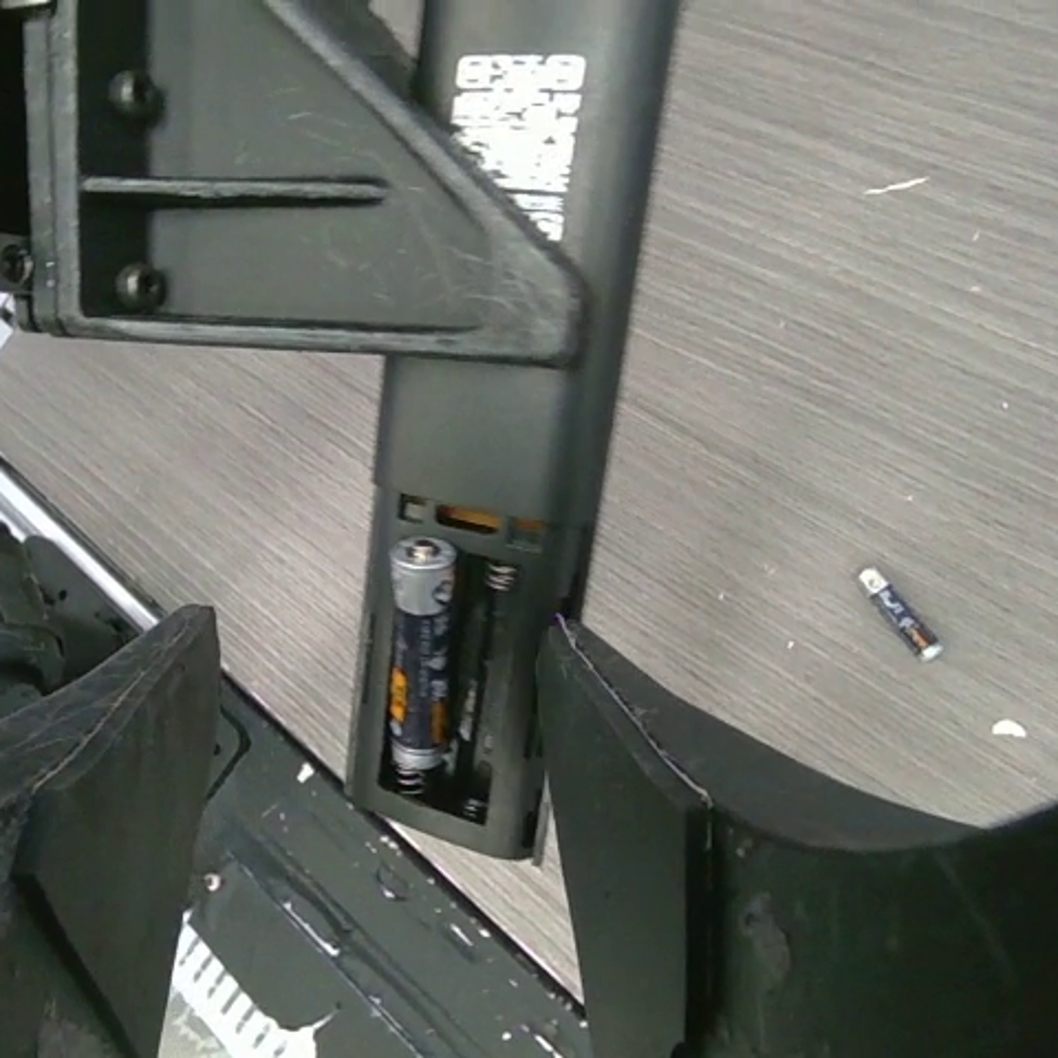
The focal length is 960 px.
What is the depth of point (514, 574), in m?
0.15
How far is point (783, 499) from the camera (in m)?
0.41
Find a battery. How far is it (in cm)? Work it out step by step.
Position in the image: (918, 638)
Edge pixels: (861, 571), (936, 657)
Apparent size = √((936 - 861)² + (657 - 571)²) = 114 px
Physical size ≈ 4.3 cm
Distance = focal length × physical size / apparent size = 960 × 4.3 / 114 = 36.2 cm
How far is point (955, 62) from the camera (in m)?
0.43
